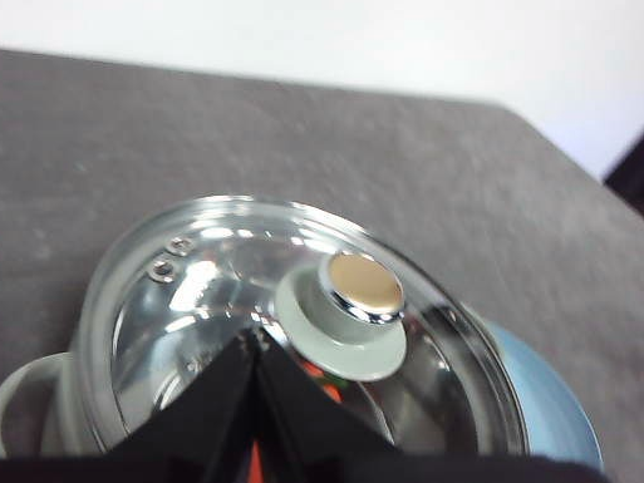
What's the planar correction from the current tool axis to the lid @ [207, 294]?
Left: 2.8 cm, down: 9.0 cm.

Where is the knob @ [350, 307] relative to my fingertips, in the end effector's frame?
Right: 4.3 cm, down: 4.8 cm, forward: 10.9 cm.

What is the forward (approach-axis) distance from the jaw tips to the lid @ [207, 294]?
20.6 cm.

